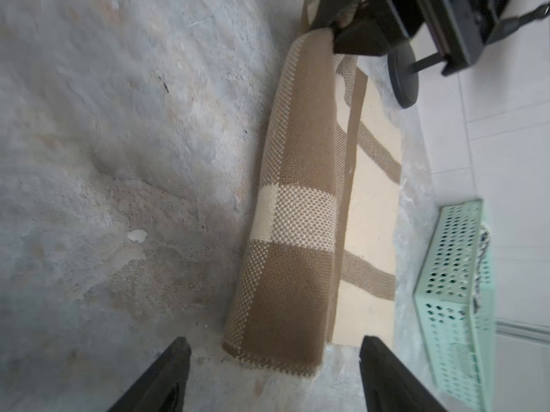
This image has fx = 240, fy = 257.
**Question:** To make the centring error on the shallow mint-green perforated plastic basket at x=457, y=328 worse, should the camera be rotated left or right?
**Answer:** left

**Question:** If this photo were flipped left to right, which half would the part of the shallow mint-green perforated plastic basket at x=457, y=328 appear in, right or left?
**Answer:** left

